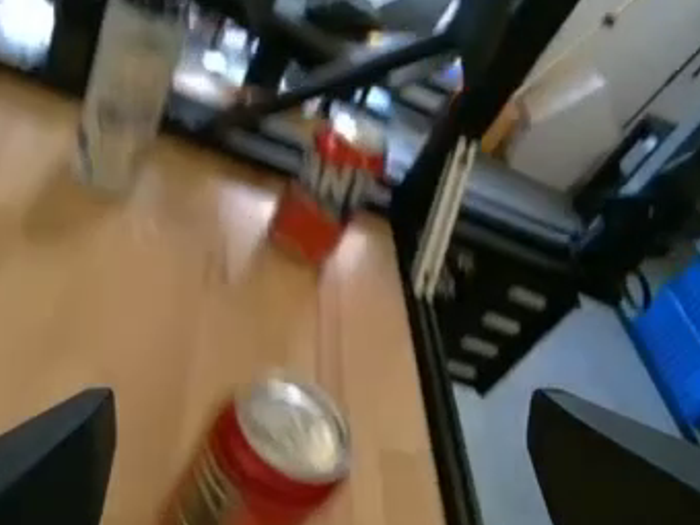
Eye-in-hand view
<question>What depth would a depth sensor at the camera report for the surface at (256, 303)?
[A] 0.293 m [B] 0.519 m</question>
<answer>[B]</answer>
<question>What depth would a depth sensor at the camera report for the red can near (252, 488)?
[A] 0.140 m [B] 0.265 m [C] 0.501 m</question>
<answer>[B]</answer>
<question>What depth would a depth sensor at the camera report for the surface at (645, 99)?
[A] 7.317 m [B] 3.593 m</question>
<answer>[B]</answer>
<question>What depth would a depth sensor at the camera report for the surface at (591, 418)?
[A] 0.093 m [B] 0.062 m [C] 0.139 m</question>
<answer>[A]</answer>
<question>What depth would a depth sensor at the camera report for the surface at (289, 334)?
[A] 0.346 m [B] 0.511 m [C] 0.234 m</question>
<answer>[B]</answer>
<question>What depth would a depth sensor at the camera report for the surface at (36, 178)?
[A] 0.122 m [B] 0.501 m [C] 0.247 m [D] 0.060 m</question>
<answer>[B]</answer>
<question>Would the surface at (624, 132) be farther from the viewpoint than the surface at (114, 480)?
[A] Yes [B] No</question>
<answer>[A]</answer>
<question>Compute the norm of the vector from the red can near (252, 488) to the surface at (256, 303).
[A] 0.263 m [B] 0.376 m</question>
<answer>[A]</answer>
